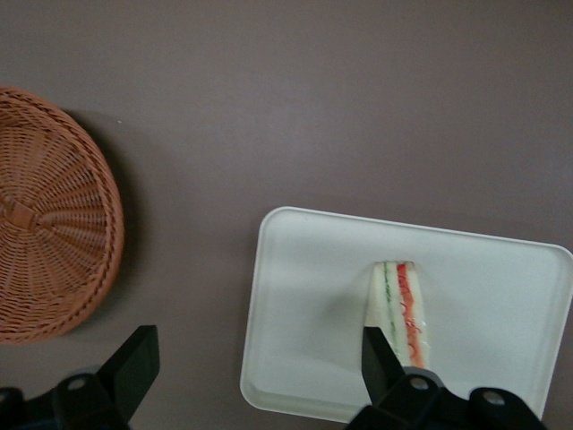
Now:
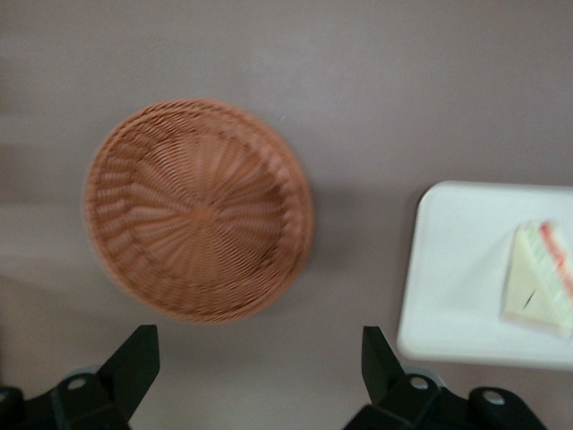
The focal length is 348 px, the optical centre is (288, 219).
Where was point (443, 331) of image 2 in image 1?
[293, 381]
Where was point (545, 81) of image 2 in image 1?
[396, 106]
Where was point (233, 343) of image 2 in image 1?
[54, 373]
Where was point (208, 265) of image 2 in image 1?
[25, 276]
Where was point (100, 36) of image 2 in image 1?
out of view
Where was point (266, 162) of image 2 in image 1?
[90, 165]
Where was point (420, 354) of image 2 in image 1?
[265, 406]
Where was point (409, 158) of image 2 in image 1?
[253, 175]
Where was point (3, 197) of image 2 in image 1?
out of view
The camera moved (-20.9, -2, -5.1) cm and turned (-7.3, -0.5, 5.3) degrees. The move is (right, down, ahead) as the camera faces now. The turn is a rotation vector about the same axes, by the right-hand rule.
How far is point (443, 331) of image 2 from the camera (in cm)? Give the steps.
Same point in image 1: (293, 381)
Lens distortion: small
Corrected for the turn = (293, 381) rotated by (7.3, 0.5, -5.3) degrees = (308, 329)
Parallax in x = 308 − 443 = -135 px
Pixels from centre = 308 − 288 = 20 px
Depth = (focal length × move right − pixels from centre × move ahead) ÷ parallax = (348 × (-20.9) − 20 × (-5.1)) ÷ (-135) = (-7273.2 − (-102)) ÷ (-135) = -7171.2 ÷ (-135) = 53.1 cm
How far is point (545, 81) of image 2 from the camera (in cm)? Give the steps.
Same point in image 1: (396, 106)
Lens distortion: small
Corrected for the turn = (396, 106) rotated by (7.3, 0.5, -5.3) degrees = (392, 44)
Parallax in x = 392 − 545 = -153 px
Pixels from centre = 392 − 288 = 104 px
Depth = (focal length × move right − pixels from centre × move ahead) ÷ parallax = (348 × (-20.9) − 104 × (-5.1)) ÷ (-153) = (-7273.2 − (-530.4)) ÷ (-153) = -6742.8 ÷ (-153) = 44.1 cm
